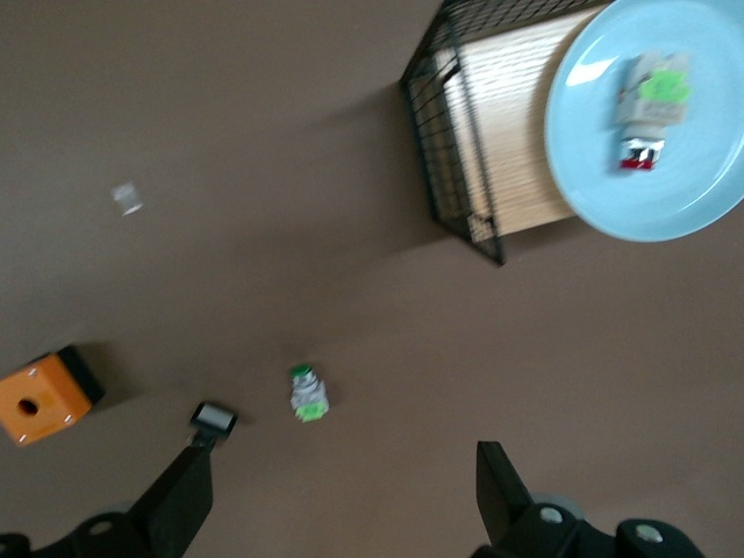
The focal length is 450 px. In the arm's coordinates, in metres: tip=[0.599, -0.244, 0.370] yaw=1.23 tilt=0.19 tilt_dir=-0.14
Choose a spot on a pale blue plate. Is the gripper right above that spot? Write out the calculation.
Pale blue plate: pixel (593, 173)
Where the gripper would land: (354, 250)
Gap right in the picture ≈ 0.199 m
Gap up in the picture ≈ 0.089 m
Picture right, in the arm's axes = (cos(yaw), sin(yaw)) = (cos(1.23), sin(1.23)) = (0.334, 0.942)
Picture up, in the arm's axes = (-sin(yaw), cos(yaw)) = (-0.942, 0.334)
Move = gap right × picture right + gap up × picture up = 0.199 × (0.334, 0.942) + 0.089 × (-0.942, 0.334) = (-0.017, 0.217) m
Target = tip + move = (0.599, -0.244) + (-0.017, 0.217) = (0.582, -0.027) m
Distance to move = √((-0.017)² + 0.217²) = 0.218 m
Lined up (within 0.02 m)? 0.218 ≥ 0.02, so no
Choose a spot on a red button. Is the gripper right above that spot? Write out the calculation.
Red button: pixel (649, 101)
Where the gripper would land: (354, 250)
Gap right in the picture ≈ 0.234 m
Gap up in the picture ≈ 0.143 m
Picture right, in the arm's axes = (cos(yaw), sin(yaw)) = (cos(1.23), sin(1.23)) = (0.334, 0.942)
Picture up, in the arm's axes = (-sin(yaw), cos(yaw)) = (-0.942, 0.334)
Move = gap right × picture right + gap up × picture up = 0.234 × (0.334, 0.942) + 0.143 × (-0.942, 0.334) = (-0.057, 0.268) m
Target = tip + move = (0.599, -0.244) + (-0.057, 0.268) = (0.542, 0.024) m
Distance to move = √((-0.057)² + 0.268²) = 0.274 m
Lined up (within 0.02 m)? 0.274 ≥ 0.02, so no
